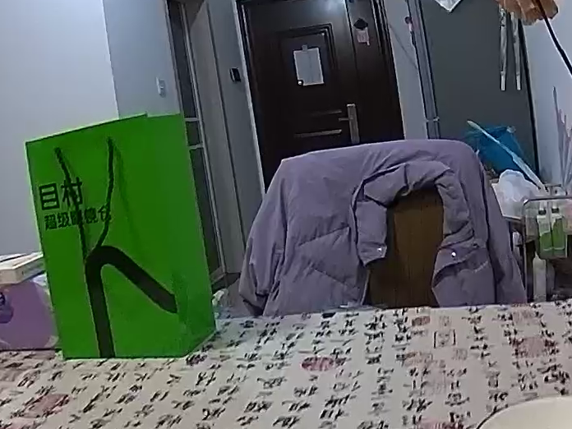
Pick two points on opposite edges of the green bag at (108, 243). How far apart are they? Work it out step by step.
Real size ≈ 19.4 cm
Endpoints: (44, 254), (200, 228)
Size in the image = √((200 - 44)² + (254 - 228)²) = 158 px
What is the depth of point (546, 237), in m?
1.81
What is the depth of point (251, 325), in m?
0.77
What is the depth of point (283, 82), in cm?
478.9
